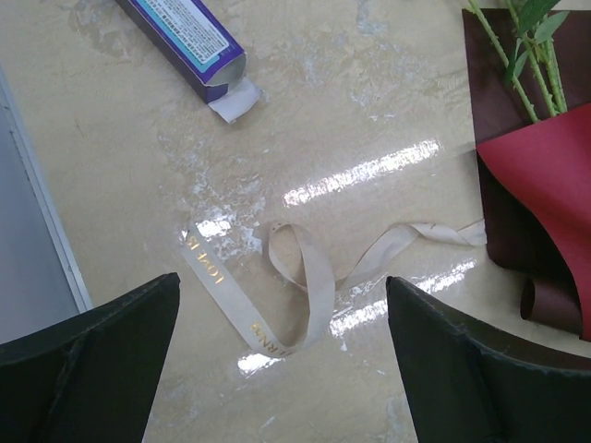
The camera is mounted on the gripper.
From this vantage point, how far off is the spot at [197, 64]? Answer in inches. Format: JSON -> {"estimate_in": 11.9}
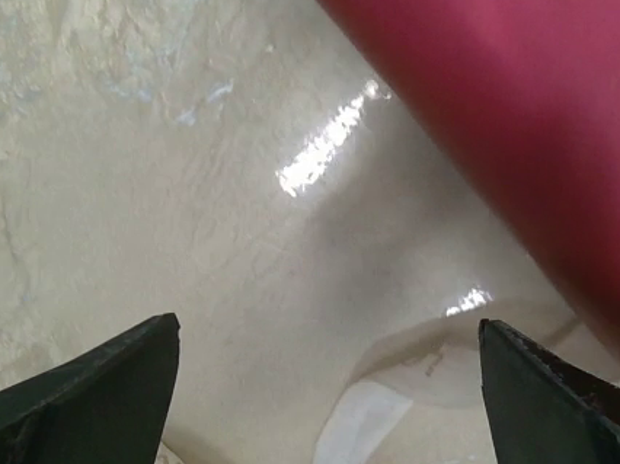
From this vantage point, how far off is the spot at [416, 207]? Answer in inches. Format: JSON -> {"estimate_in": 7.7}
